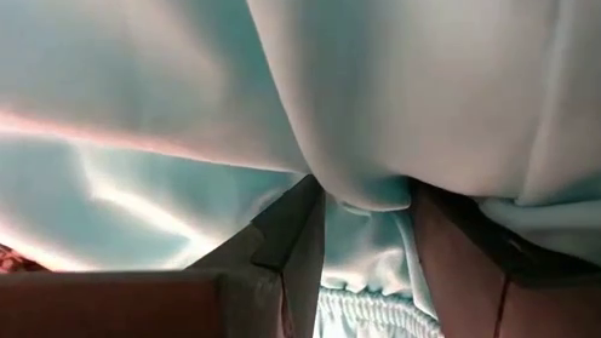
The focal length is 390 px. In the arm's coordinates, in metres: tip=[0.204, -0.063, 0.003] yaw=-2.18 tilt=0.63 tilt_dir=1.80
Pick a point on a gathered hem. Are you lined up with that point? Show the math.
Gathered hem: pixel (364, 313)
Where the gripper would land if it went straight down: (366, 193)
Error right in the image ≈ 0.009 m
Error up in the image ≈ -0.028 m
Image right, in the arm's axes = (cos(yaw), sin(yaw)) = (cos(-2.18), sin(-2.18)) = (-0.572, -0.820)
Image up, in the arm's axes = (-sin(yaw), cos(yaw)) = (0.820, -0.572)
Move = error right * image right + error up * image up = 0.009 * (-0.572, -0.820) + (-0.028) * (0.820, -0.572) = (-0.028, 0.009) m
Goal = tip + move = (0.204, -0.063) + (-0.028, 0.009) = (0.176, -0.054) m
Length of the move = sqrt((-0.028)^2 + 0.009^2) = 0.029 m
Lined up (within 0.02 m)? 0.029 >= 0.02, so no
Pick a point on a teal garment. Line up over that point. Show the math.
Teal garment: pixel (364, 194)
Where the gripper would land if it went straight down: (366, 193)
Error right in the image ≈ 0.001 m
Error up in the image ≈ 0.008 m
Image right, in the arm's axes = (cos(yaw), sin(yaw)) = (cos(-2.18), sin(-2.18)) = (-0.572, -0.820)
Image up, in the arm's axes = (-sin(yaw), cos(yaw)) = (0.820, -0.572)
Move = error right * image right + error up * image up = 0.001 * (-0.572, -0.820) + 0.008 * (0.820, -0.572) = (0.006, -0.005) m
Goal = tip + move = (0.204, -0.063) + (0.006, -0.005) = (0.210, -0.068) m
Length of the move = sqrt(0.006^2 + (-0.005)^2) = 0.008 m
Lined up before the move (within 0.02 m)? 0.008 < 0.02, so yes
